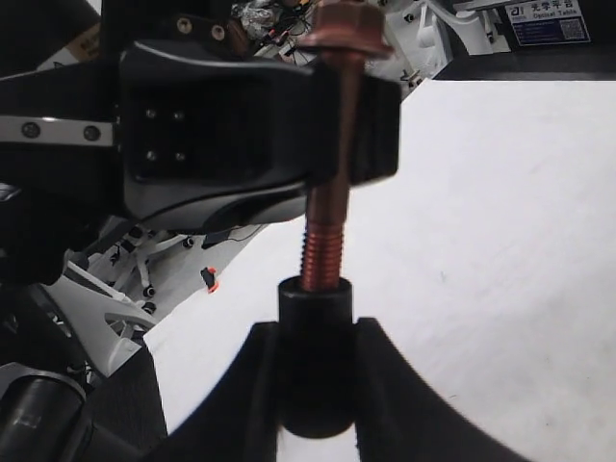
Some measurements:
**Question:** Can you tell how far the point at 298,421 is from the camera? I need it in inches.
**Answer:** Around 4 inches

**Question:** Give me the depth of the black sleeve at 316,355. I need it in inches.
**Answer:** Around 4 inches

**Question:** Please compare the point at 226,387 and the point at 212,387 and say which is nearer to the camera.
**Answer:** The point at 226,387

